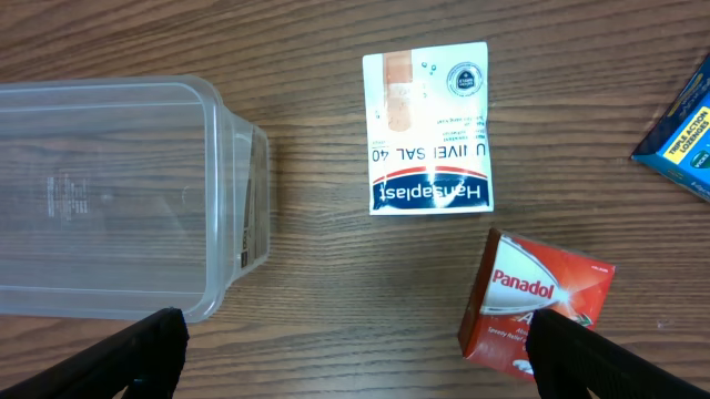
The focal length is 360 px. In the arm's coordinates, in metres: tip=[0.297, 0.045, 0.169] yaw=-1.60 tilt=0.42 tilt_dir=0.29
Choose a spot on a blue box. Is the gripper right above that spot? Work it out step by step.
Blue box: pixel (673, 149)
Spot straight below the gripper: (386, 237)
Gap right in the picture ≈ 0.171 m
Gap up in the picture ≈ 0.061 m
Picture right, in the arm's axes = (cos(yaw), sin(yaw)) = (cos(-1.60), sin(-1.60)) = (-0.029, -1.000)
Picture up, in the arm's axes = (-sin(yaw), cos(yaw)) = (1.000, -0.029)
Move = gap right · picture right + gap up · picture up = 0.171 · (-0.029, -1.000) + 0.061 · (1.000, -0.029) = (0.056, -0.173) m
Goal = tip + move = (0.297, 0.045) + (0.056, -0.173) = (0.353, -0.128) m
Distance to move = √(0.056² + (-0.173)²) = 0.182 m
Lined up (within 0.02 m)? 0.182 ≥ 0.02, so no
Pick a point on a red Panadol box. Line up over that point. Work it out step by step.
Red Panadol box: pixel (536, 276)
Spot straight below the gripper: (386, 237)
Gap right in the picture ≈ 0.097 m
Gap up in the picture ≈ -0.018 m
Picture right, in the arm's axes = (cos(yaw), sin(yaw)) = (cos(-1.60), sin(-1.60)) = (-0.029, -1.000)
Picture up, in the arm's axes = (-sin(yaw), cos(yaw)) = (1.000, -0.029)
Move = gap right · picture right + gap up · picture up = 0.097 · (-0.029, -1.000) + (-0.018) · (1.000, -0.029) = (-0.021, -0.096) m
Goal = tip + move = (0.297, 0.045) + (-0.021, -0.096) = (0.276, -0.051) m
Distance to move = √((-0.021)² + (-0.096)²) = 0.098 m
Lined up already (within 0.02 m)? 0.098 ≥ 0.02, so no
